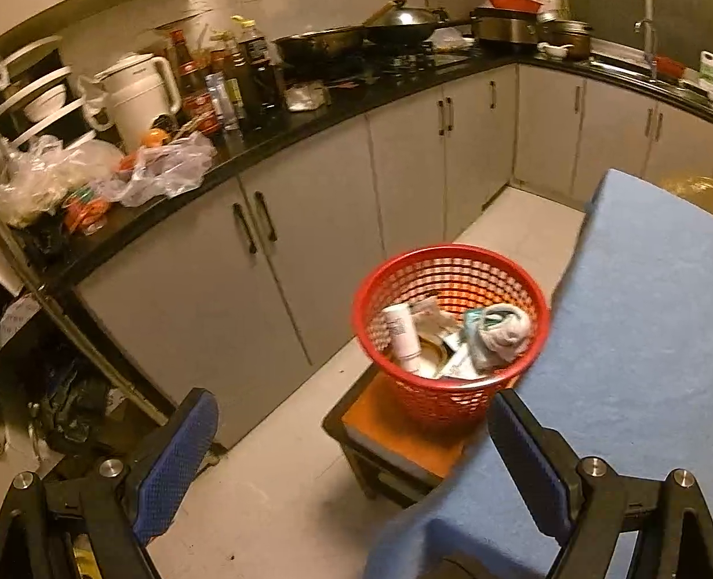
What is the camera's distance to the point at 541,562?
0.178 m

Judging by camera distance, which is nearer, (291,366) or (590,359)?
(590,359)

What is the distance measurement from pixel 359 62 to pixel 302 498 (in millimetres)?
1363

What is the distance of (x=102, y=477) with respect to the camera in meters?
0.060

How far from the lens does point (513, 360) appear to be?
1.161 feet

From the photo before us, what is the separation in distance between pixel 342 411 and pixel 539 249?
1.338 m

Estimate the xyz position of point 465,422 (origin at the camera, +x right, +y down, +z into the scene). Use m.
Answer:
(0.130, 0.159, 0.392)

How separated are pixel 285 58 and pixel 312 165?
1.600 feet

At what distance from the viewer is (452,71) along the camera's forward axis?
3.382ft

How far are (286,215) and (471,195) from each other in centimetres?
102.4

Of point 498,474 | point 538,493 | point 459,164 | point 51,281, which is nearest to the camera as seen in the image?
point 538,493

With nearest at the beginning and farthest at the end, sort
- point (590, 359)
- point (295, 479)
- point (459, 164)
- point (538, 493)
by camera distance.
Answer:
point (538, 493) → point (590, 359) → point (295, 479) → point (459, 164)

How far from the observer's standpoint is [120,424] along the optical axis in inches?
32.41

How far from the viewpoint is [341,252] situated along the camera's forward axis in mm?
1014

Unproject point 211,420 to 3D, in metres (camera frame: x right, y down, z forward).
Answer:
(-0.047, 0.042, 0.103)

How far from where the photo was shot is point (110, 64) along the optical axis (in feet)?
2.251

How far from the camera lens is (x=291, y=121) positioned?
73.4 cm

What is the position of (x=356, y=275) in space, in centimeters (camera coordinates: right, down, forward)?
(0.1, -4.5, 112.3)

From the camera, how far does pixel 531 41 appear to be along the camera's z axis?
4.232 ft

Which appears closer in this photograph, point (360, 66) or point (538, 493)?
point (538, 493)

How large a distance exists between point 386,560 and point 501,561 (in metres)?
0.107

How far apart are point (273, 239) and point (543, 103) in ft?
5.005

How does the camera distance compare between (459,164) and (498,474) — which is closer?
(498,474)
